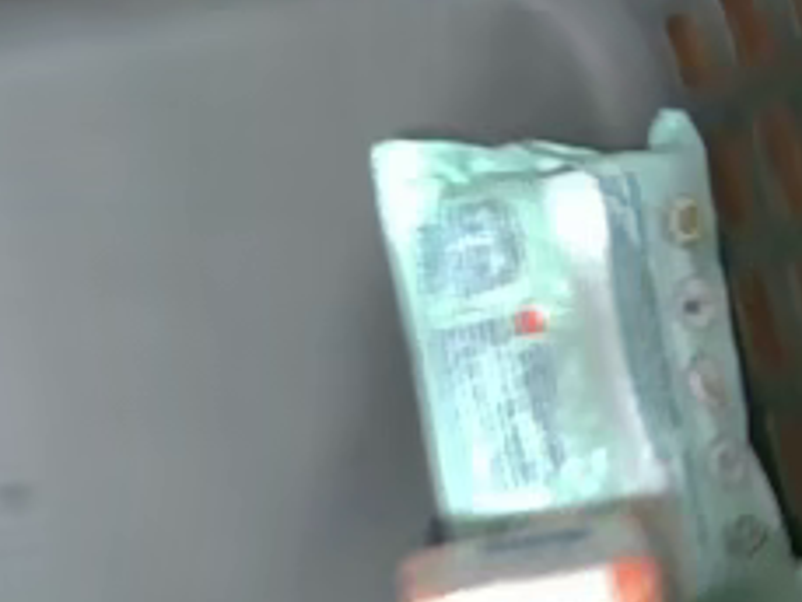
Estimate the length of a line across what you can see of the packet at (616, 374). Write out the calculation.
Real span ~ 7.5 cm
Opposite edges: (424, 414), (733, 351)
Span in pixels = sqrt((733 - 424)**2 + (414 - 351)**2) = 315 px
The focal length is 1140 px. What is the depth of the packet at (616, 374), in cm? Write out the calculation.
Distance from the camera = focal length * real span / span in pixels = 1140 * 7.5 / 315 = 27.1 cm
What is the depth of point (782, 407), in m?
0.26
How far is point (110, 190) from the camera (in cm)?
26.9
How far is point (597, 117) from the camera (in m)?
0.28
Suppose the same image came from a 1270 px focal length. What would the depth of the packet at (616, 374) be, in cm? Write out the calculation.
Distance from the camera = focal length * real span / span in pixels = 1270 * 7.5 / 315 = 30.2 cm
